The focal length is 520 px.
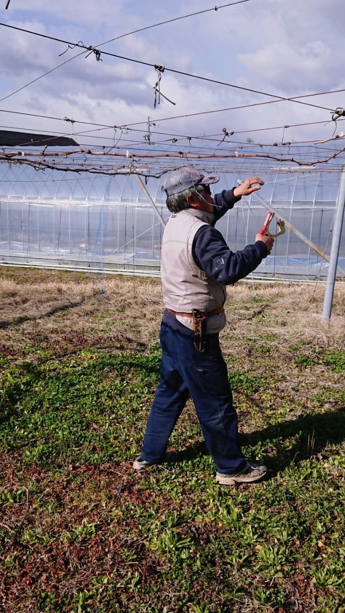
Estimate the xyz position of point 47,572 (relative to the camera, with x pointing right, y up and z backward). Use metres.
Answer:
(-0.72, -1.53, -2.89)

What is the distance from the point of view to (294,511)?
3.40 meters

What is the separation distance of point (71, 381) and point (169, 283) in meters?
2.63

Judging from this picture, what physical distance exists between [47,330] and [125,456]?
172 inches

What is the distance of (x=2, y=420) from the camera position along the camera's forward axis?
4.76m

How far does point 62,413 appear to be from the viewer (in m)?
4.90

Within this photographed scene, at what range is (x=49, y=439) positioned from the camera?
4.41 meters

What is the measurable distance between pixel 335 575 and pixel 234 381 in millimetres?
3023

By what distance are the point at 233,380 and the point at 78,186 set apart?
46.8ft

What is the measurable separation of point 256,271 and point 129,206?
481 centimetres

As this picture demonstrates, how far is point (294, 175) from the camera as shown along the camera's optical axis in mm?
16255

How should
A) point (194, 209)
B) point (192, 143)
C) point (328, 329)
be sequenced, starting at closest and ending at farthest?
point (194, 209)
point (328, 329)
point (192, 143)

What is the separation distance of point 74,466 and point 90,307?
241 inches

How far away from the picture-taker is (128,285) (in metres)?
12.8

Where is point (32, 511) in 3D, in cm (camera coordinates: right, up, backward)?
(-95, -139, -342)

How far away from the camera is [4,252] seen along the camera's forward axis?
19.2 m

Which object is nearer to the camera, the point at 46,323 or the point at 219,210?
the point at 219,210

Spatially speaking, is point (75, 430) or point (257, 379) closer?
point (75, 430)

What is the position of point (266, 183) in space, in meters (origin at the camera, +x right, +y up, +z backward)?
(2.92, 3.81, -16.28)

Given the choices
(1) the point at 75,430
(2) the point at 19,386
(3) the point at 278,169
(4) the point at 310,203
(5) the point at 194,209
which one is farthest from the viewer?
(4) the point at 310,203

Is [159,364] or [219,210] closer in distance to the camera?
[219,210]

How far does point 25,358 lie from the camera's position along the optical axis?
665cm

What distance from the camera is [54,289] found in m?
11.7
